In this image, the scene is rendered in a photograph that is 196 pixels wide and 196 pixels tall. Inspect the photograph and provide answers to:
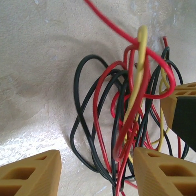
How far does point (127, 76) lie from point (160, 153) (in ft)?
0.242

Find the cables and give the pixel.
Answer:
[128,114]

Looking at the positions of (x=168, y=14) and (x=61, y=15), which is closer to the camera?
(x=61, y=15)

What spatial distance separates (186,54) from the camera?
216 mm

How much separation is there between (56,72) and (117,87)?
5.9 cm

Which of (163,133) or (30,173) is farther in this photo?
(163,133)

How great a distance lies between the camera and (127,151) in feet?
0.434

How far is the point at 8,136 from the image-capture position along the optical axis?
10.4 cm

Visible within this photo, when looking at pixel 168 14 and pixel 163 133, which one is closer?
pixel 168 14

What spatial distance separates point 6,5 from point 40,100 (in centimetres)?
6.1

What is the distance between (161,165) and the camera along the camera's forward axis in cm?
7.1

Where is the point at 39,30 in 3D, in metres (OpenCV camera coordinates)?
(-0.038, -0.044, 0.102)

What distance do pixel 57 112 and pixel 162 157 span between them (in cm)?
7.9

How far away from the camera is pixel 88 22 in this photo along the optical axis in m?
0.121

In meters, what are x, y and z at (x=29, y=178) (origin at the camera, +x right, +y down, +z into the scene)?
(-0.027, 0.032, 0.062)

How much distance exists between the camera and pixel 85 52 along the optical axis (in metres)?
0.125

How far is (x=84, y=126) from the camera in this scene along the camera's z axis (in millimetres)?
131

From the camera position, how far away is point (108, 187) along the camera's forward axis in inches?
7.08
